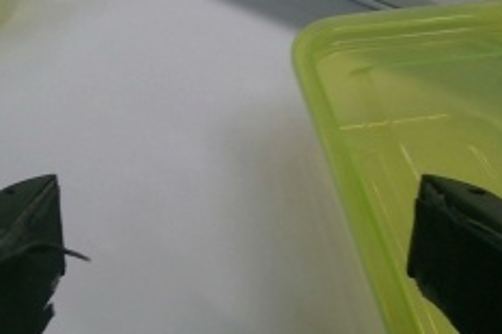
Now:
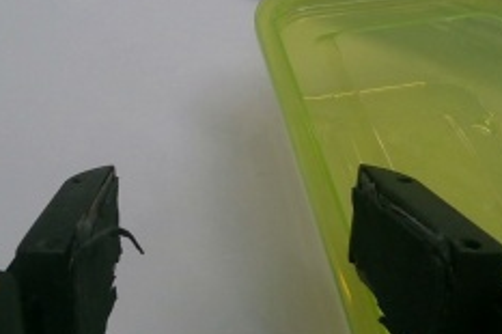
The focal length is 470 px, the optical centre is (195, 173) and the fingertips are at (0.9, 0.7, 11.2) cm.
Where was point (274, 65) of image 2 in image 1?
[311, 96]
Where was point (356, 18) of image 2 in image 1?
[388, 53]
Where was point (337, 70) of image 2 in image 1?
[370, 102]
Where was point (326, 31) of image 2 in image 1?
[360, 65]
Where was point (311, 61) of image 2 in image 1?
[346, 93]
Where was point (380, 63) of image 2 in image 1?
[409, 96]
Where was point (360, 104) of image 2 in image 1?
[392, 134]
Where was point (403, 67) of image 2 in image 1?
[430, 100]
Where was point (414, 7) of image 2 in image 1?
[441, 43]
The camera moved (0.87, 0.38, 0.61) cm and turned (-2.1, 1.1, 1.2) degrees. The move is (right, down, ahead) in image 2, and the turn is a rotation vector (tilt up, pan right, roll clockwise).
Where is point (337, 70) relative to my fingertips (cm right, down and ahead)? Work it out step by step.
Match in image 1: (370, 102)
Lens distortion: small, but the parallax is too slight for a reliable depth
Depth ≈ 20.7 cm
Right of the camera = (x − centre x) × depth / focal length = (337 − 195) × 20.7 / 470 = 6.3 cm
Down from the camera = (y − centre y) × depth / focal length = (70 − 173) × 20.7 / 470 = -4.5 cm
From the fingertips = (right, down, depth) − fingertips = (6.3, -4.5, 20.7) − (0.9, 0.7, 11.2) = (5.4, -5.2, 9.5) cm
If I closed now, would that point be between the fingertips? no
